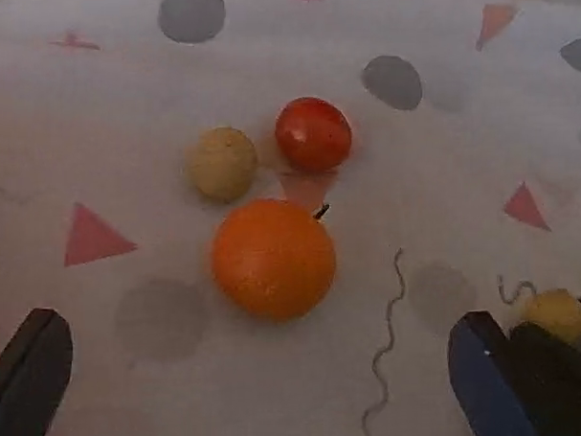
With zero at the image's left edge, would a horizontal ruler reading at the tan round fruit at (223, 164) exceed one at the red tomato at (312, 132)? no
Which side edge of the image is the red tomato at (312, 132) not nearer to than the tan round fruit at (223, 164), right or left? left
